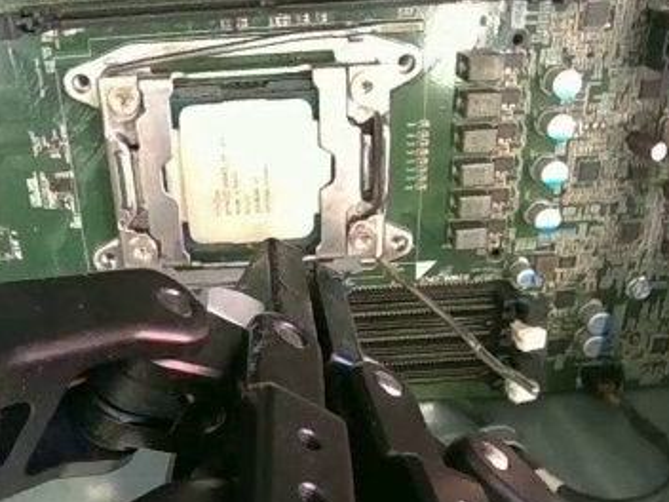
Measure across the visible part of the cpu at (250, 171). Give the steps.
True size ≈ 4.6 cm
Edges: (179, 174), (331, 168)
Apparent size = √((331 - 179)² + (174 - 168)²) = 152 px
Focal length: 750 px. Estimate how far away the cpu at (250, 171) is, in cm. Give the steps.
Depth = focal length · true size / apparent size = 750 · 4.6 / 152 = 22.7 cm
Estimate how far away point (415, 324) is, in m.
0.259
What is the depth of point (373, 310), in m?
0.256
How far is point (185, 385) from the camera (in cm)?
11.1
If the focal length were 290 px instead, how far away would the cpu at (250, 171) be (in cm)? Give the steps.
Depth = focal length · true size / apparent size = 290 · 4.6 / 152 = 8.8 cm
